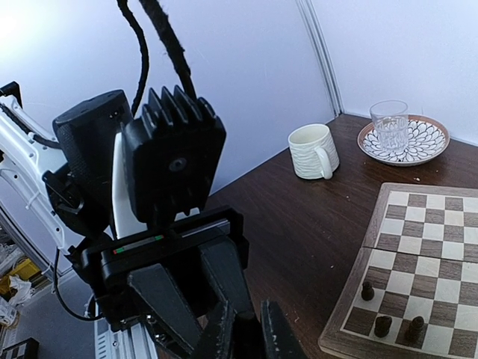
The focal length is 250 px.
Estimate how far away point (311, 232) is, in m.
0.405
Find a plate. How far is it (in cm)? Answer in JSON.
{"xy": [429, 146], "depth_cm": 42.9}
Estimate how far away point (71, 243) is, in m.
0.331
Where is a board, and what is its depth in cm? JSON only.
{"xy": [376, 224], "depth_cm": 32.8}
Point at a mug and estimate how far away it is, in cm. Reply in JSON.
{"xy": [314, 151], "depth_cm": 47.8}
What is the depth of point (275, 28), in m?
0.623
